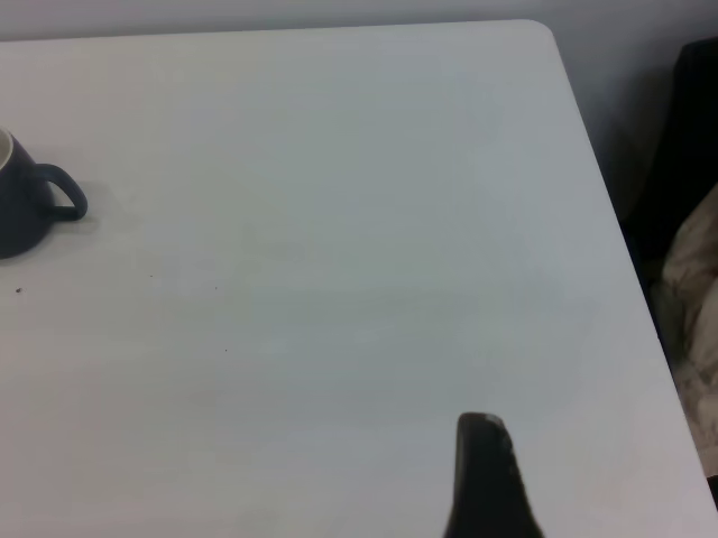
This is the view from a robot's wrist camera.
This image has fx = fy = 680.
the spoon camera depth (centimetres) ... no spoon in this image
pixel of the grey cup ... (22, 207)
